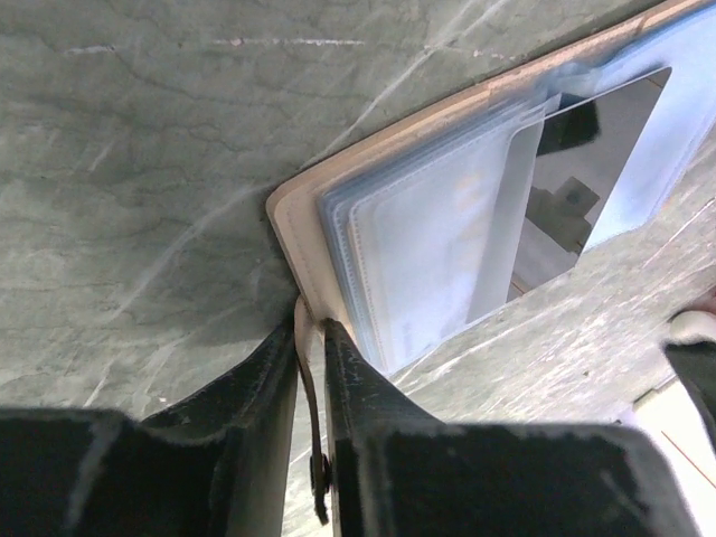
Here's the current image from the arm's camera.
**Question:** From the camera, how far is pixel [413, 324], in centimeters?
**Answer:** 16.0

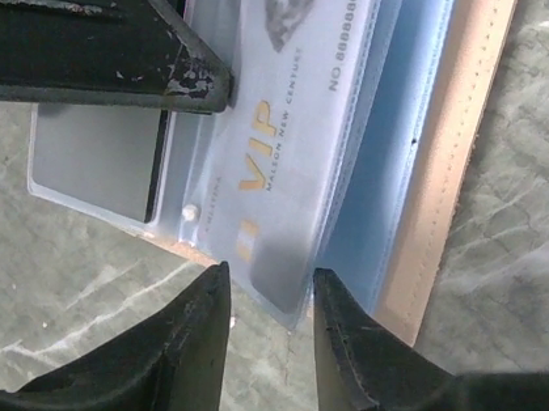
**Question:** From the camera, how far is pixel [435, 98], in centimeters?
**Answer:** 14.1

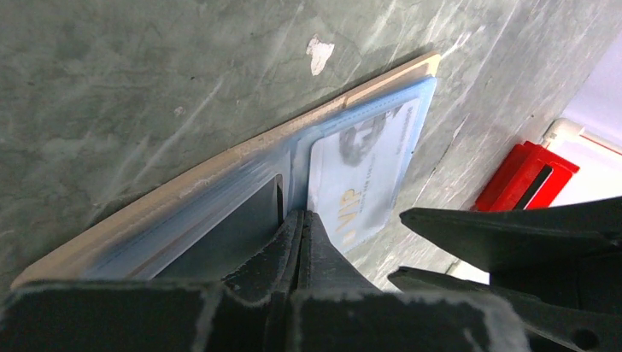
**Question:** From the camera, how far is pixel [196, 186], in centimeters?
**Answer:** 10.1

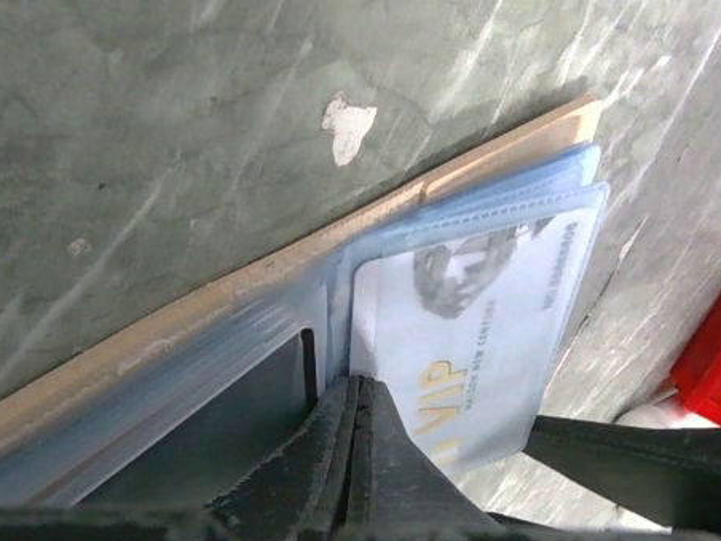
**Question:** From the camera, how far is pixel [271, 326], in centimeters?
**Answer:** 12.0

